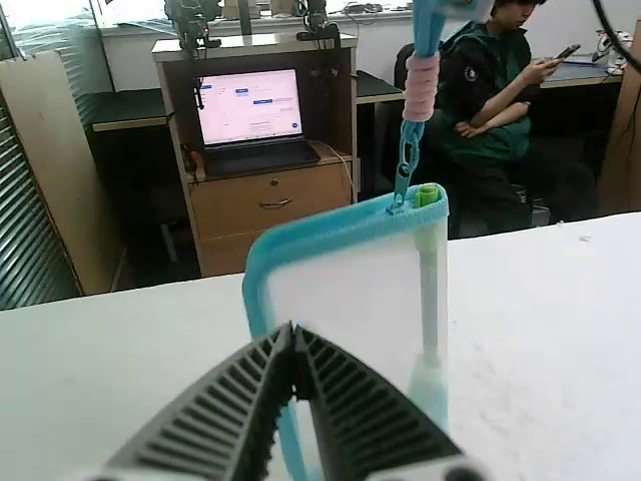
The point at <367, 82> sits 1.9 meters from the camera.
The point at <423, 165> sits 2.1 meters from the camera.
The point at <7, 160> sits 1.0 meters from the camera.
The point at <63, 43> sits 1.4 meters from the camera.
